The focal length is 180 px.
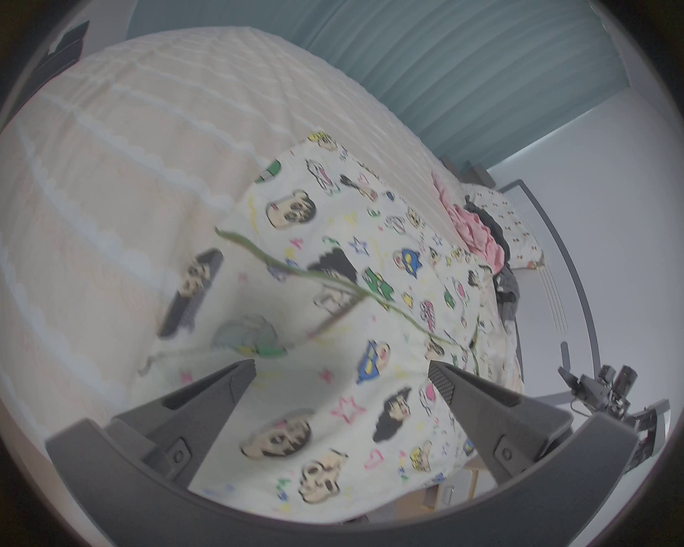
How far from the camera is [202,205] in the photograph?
120mm

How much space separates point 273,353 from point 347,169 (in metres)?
0.250

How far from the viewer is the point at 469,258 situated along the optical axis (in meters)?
0.391

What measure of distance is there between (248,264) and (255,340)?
54mm

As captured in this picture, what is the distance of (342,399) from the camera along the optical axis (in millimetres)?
129

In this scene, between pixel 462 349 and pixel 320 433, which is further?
pixel 462 349

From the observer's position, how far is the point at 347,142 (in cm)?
30.3

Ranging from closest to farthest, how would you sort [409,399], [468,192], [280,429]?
[280,429] < [409,399] < [468,192]

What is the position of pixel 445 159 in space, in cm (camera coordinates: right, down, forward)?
(90.1, -99.2, 131.7)

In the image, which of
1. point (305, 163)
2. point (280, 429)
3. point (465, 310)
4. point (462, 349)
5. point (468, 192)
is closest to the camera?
point (280, 429)

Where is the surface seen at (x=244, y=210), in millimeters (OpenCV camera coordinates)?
(-81, -53, 138)

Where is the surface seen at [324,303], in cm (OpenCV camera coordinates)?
(-1.4, 2.4, 15.1)

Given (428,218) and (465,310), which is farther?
(428,218)

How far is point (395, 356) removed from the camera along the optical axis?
180 mm

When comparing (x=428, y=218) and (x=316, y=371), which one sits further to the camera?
(x=428, y=218)

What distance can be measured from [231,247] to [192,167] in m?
0.091

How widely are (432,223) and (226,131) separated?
1.391 feet

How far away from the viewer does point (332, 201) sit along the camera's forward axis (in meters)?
0.205

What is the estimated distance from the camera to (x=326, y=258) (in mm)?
168

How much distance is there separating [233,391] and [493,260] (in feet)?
2.478

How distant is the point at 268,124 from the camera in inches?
7.72

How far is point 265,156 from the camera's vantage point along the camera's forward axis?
0.573 ft

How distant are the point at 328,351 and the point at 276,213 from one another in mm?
123
